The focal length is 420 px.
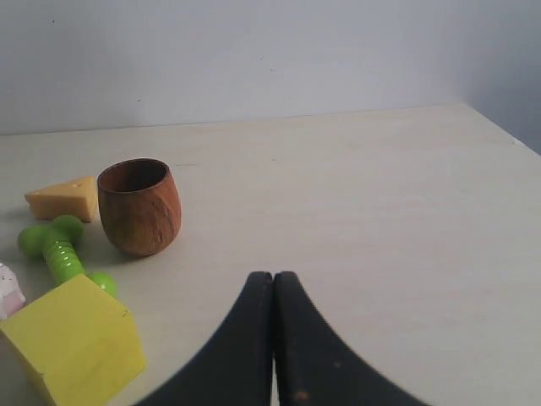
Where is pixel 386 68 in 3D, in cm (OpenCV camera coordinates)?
(18.8, -19.1, 67.2)

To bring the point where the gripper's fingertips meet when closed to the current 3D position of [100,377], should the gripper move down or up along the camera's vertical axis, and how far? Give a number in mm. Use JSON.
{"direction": "down", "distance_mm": 89}

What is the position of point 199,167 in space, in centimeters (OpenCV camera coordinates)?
(-9.3, -2.7, 56.0)

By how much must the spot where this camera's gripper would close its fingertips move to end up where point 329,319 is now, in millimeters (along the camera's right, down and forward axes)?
(47, 73, 217)

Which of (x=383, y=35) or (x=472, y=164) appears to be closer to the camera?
(x=472, y=164)

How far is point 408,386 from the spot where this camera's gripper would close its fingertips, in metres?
0.218

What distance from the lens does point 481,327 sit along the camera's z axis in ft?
1.074

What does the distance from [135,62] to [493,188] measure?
51.8cm

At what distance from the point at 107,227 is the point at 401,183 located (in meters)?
0.339

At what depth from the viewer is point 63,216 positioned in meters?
0.427

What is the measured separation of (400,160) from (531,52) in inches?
13.10

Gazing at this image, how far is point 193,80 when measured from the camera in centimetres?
65.1

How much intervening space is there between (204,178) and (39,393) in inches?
11.97

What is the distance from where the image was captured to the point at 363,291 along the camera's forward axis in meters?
0.362

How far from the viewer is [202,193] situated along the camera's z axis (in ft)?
1.655

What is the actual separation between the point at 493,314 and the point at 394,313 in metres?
0.078

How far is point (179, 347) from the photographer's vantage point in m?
0.319

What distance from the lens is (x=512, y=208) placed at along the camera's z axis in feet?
1.513

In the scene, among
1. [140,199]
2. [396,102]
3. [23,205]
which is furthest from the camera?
[396,102]

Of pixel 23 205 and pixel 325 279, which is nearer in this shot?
pixel 325 279

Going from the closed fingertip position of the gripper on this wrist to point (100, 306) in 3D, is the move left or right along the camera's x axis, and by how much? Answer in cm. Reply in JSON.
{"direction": "left", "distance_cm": 11.4}

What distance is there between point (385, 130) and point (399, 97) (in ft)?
0.316

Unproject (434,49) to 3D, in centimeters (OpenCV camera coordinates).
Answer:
(26.0, -21.7, 66.3)

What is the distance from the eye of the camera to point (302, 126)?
667mm

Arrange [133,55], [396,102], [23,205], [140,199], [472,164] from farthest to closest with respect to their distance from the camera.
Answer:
[396,102]
[133,55]
[472,164]
[23,205]
[140,199]

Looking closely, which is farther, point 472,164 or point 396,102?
point 396,102

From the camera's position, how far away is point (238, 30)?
2.022 ft
